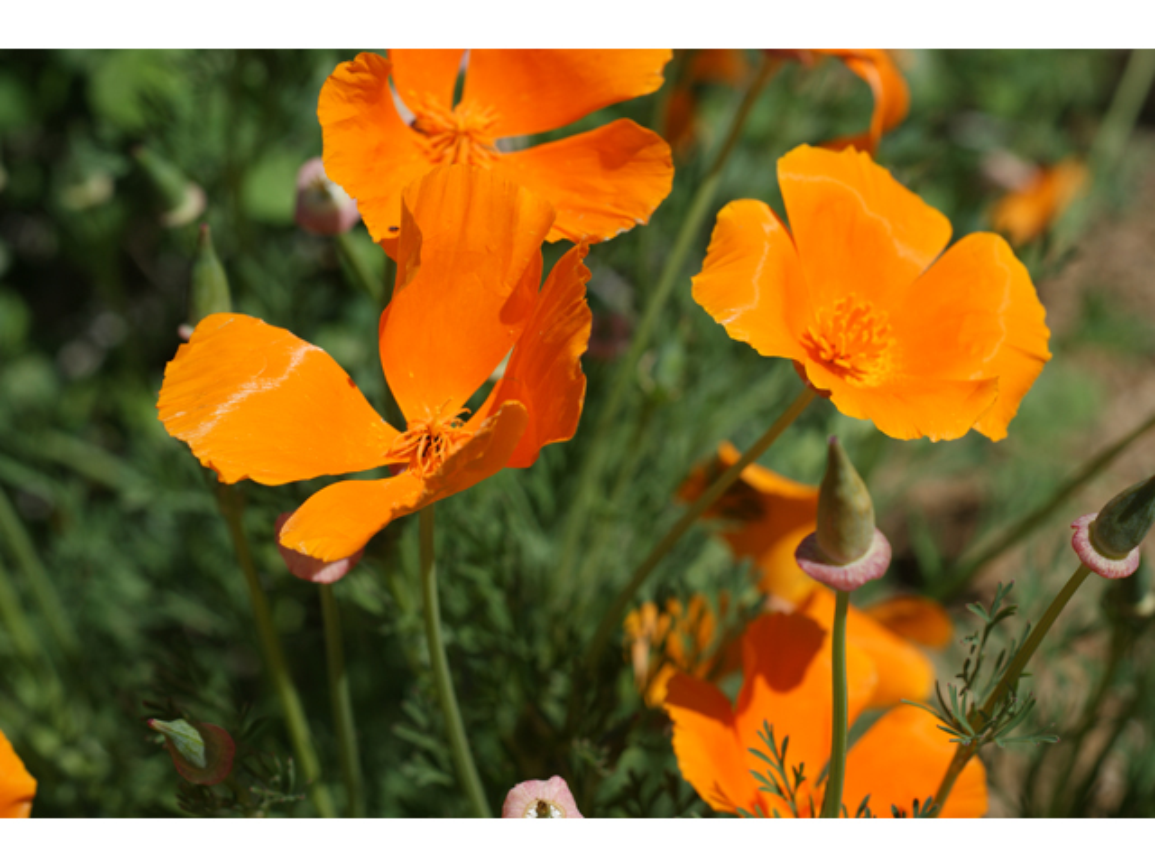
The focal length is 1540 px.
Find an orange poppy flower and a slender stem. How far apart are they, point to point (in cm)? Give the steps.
Orange poppy flower: at (421, 365), depth ~ 22.0 cm
Slender stem: at (646, 331), depth ~ 27.3 cm
Gap in the image plane ~ 3.6 cm
Depth gap = 27.3 - 22.0 = 5.3 cm
Distance = sqrt(gap in the image plane**2 + depth gap**2) = sqrt(3.6**2 + 5.3**2) = 6.4 cm
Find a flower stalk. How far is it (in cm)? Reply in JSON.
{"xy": [444, 674], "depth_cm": 21.3}
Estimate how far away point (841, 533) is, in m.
0.196
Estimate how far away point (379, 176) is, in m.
0.221
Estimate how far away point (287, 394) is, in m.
0.206
